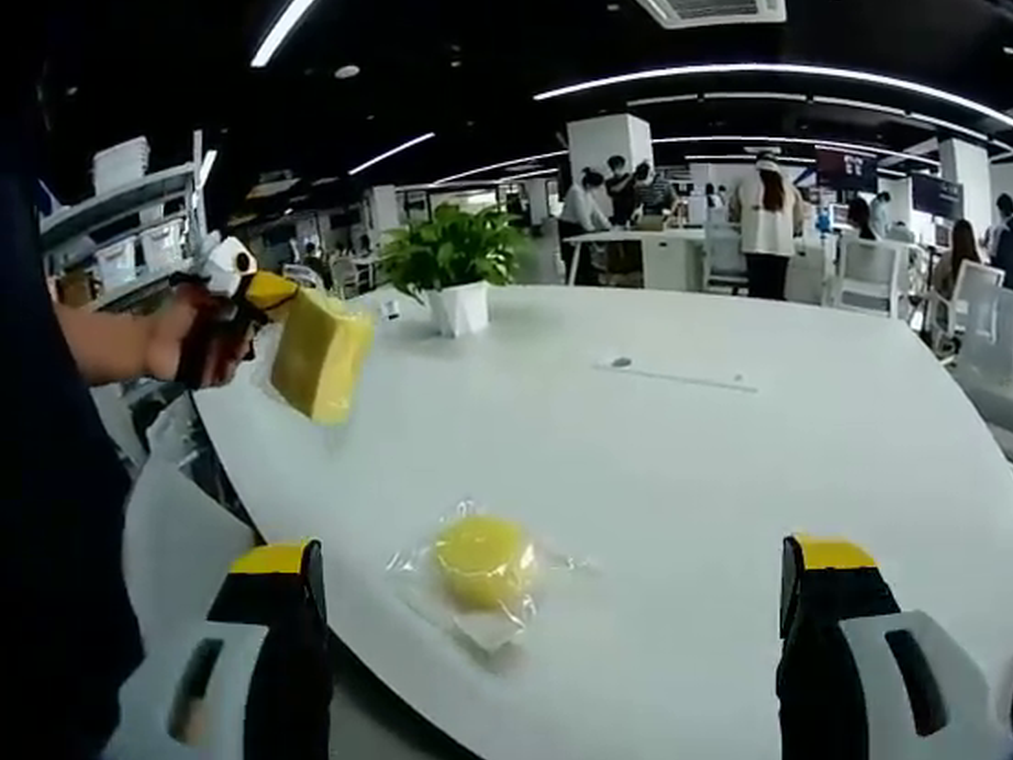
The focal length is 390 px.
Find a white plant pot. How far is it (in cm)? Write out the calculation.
Position in the image: (459, 309)
Opposite edges: (431, 316), (487, 305)
Apparent size = √((487 − 431)² + (316 − 305)²) = 57 px
True size ≈ 14.3 cm
Depth = focal length × true size / apparent size = 390 × 14.3 / 57 = 97.8 cm
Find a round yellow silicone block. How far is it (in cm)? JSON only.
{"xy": [487, 564], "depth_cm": 26.6}
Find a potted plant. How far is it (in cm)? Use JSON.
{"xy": [443, 261], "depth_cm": 76.8}
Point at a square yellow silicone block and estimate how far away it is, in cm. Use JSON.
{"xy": [323, 346], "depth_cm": 22.8}
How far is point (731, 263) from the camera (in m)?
2.90
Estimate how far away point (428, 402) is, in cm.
61.9
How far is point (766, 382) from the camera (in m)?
0.55
